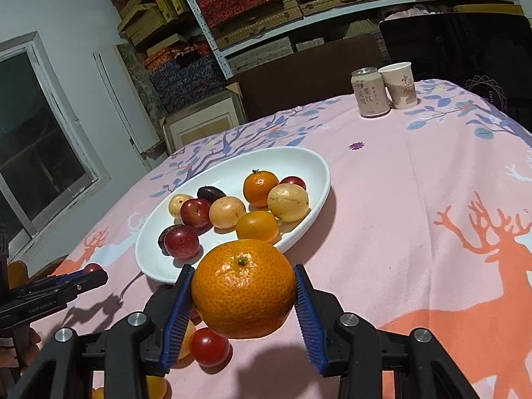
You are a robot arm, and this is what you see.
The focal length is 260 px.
**Question:** To make space for a caption beside the paper cup, away from the yellow fruit near 288,199, should the image be padded on the left or right edge?
**Answer:** right

**Question:** Sweeping the paper cup farther from the orange near 243,285: fingers go on which side of the paper cup, right or left, in the camera view?
**Answer:** left

**Question:** If fog creeps into the image from the top edge, which of the orange near 243,285 or the paper cup is swallowed first?
**Answer:** the paper cup

